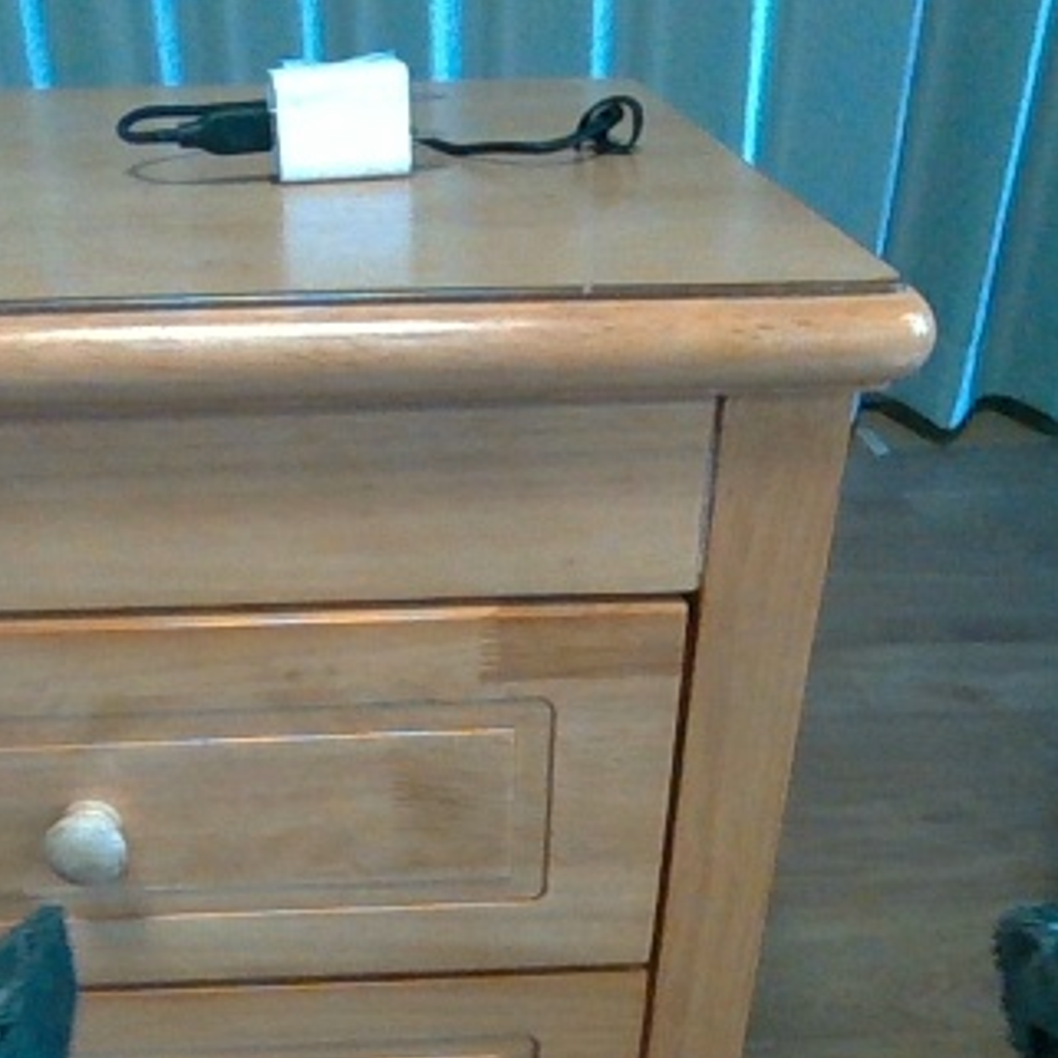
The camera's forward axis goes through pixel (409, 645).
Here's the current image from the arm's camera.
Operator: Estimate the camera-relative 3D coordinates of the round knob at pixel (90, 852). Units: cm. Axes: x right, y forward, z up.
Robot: (-9.7, 39.8, -6.3)
